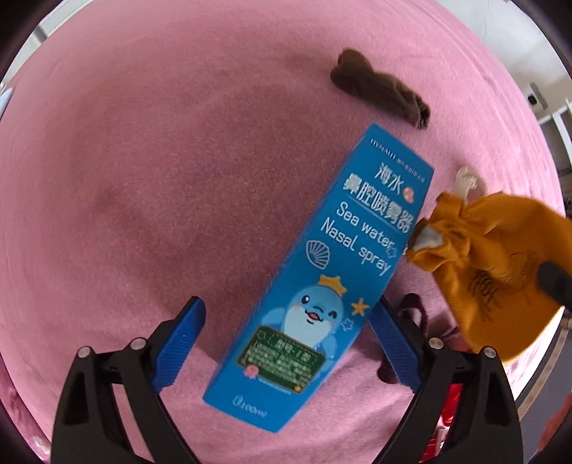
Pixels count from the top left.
**Question:** Find the depth of the spot at x=317, y=97. Give it in cm. Number only.
**Answer:** 14.2

**Question:** Find the depth of the blue box at pixel x=322, y=281. Give it in cm. Number only.
**Answer:** 9.0

**Question:** Find the depth of the spot at x=424, y=105. Give it in cm. Number only.
**Answer:** 12.6

**Question:** Find the depth of the spot at x=326, y=288. Give it in cm. Number only.
**Answer:** 9.0

**Question:** Find the depth of the spot at x=222, y=161. Give it in cm. Number only.
**Answer:** 13.3

**Question:** Find the depth of the spot at x=114, y=136. Give it in cm. Number only.
**Answer:** 12.6

